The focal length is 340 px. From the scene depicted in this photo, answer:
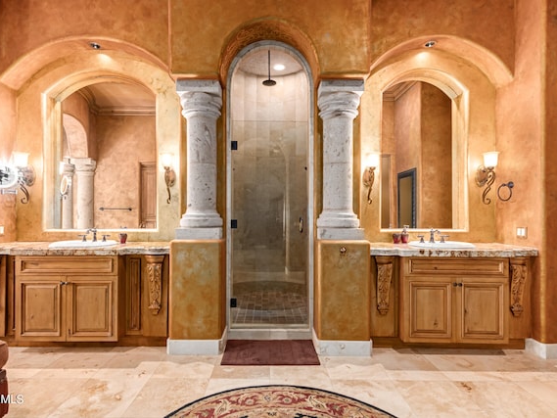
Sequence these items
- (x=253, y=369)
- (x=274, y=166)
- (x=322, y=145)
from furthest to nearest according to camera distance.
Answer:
(x=274, y=166), (x=322, y=145), (x=253, y=369)

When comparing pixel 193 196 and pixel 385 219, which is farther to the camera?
pixel 385 219

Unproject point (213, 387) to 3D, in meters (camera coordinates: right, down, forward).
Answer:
(-0.50, 1.37, 2.60)

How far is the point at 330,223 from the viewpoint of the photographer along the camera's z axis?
10.7 feet

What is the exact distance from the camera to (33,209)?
3.84m

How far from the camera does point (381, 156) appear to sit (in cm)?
392

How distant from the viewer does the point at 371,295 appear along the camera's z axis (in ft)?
11.1

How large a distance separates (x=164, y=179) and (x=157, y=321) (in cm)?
153

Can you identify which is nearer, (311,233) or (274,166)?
(311,233)

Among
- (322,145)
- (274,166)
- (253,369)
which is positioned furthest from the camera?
(274,166)

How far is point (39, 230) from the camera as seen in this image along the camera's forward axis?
3.84 meters

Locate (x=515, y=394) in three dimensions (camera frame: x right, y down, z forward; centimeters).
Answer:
(176, 138, 258)

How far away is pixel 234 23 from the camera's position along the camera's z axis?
10.6ft

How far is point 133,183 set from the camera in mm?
3835

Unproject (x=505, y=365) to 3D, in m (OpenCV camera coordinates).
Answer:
(2.01, 1.39, 3.08)

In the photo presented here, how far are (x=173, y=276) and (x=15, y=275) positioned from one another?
1.57m

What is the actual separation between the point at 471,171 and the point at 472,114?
657 millimetres

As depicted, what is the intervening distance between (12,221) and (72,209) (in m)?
0.64

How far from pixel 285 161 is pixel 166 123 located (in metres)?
1.51

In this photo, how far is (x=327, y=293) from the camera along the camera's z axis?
127 inches

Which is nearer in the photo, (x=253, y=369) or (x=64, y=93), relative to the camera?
(x=253, y=369)

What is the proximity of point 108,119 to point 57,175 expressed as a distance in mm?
945

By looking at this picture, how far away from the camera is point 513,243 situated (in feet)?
11.9
